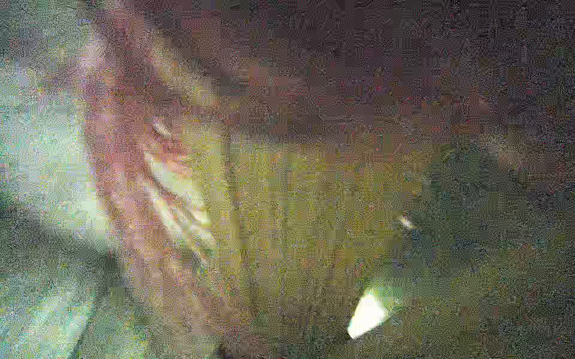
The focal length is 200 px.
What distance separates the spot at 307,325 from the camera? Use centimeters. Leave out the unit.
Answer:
4.9
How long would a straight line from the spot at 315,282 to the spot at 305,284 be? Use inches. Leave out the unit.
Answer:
0.1
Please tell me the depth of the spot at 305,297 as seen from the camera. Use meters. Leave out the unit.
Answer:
0.049
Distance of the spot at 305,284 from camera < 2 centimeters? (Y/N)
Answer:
N.
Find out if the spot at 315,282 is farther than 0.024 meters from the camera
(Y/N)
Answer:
Y.
